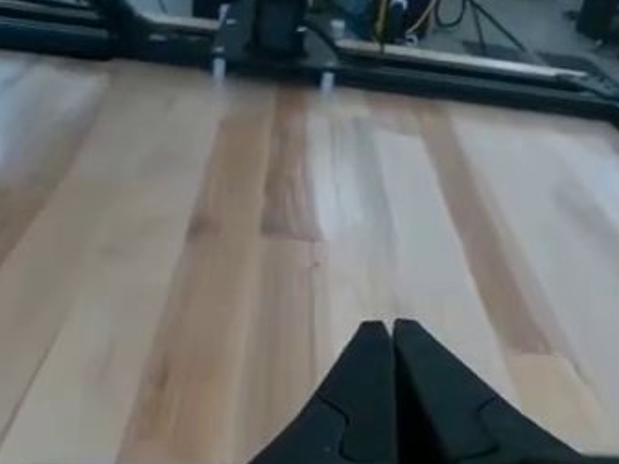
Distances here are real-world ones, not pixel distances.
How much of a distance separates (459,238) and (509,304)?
0.069 m

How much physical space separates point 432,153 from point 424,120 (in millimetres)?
78

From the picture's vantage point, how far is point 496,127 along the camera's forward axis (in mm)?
588

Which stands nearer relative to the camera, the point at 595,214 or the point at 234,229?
the point at 234,229

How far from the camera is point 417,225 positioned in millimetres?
412

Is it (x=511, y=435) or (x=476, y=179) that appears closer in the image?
(x=511, y=435)

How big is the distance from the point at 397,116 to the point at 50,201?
1.090 feet

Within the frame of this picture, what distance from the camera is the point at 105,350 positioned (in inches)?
10.94

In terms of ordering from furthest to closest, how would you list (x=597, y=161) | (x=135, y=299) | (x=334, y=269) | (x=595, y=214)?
(x=597, y=161), (x=595, y=214), (x=334, y=269), (x=135, y=299)

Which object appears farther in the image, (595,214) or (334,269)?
(595,214)

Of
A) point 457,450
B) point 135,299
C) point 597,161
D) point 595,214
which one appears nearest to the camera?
point 457,450

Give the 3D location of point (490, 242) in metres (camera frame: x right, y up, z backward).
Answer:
(0.125, -0.007, -0.405)

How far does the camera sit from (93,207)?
1.244 ft

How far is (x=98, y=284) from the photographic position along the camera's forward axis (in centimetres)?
31.6

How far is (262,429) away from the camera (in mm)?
251

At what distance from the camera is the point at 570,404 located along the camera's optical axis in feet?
0.939

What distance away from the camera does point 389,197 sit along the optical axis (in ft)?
1.443

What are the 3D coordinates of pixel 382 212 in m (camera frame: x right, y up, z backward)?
(0.052, 0.013, -0.420)

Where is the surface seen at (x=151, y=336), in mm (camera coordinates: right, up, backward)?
(-77, -51, -290)

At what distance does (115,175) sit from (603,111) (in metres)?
0.520

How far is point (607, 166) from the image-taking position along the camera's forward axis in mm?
544

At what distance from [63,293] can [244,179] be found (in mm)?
167

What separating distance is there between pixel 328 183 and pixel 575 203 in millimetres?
201
